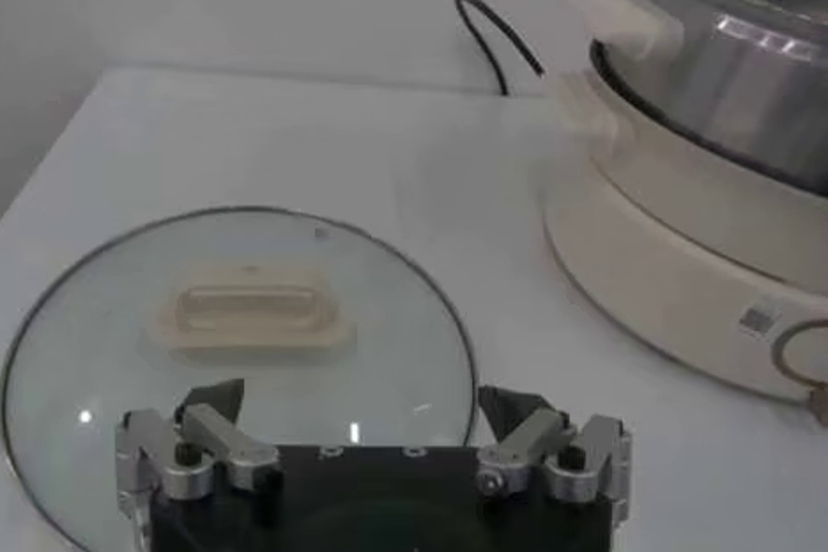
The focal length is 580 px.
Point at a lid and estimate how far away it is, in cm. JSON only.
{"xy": [260, 294], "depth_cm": 32.7}
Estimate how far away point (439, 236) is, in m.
0.475
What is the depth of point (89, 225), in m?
0.446
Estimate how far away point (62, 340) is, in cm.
35.6
